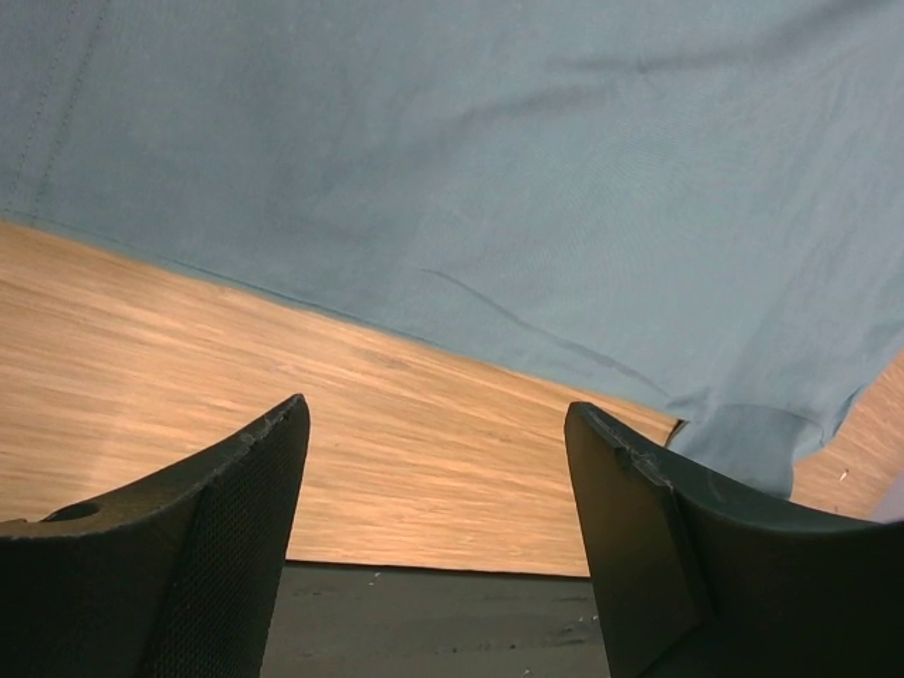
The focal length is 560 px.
the cloth seen at (636, 201) lateral offset relative to the gripper (millimeters; positive means right) = 99
remaining end effector advance to the cloth seen at (636, 201) (millimeters) = 155
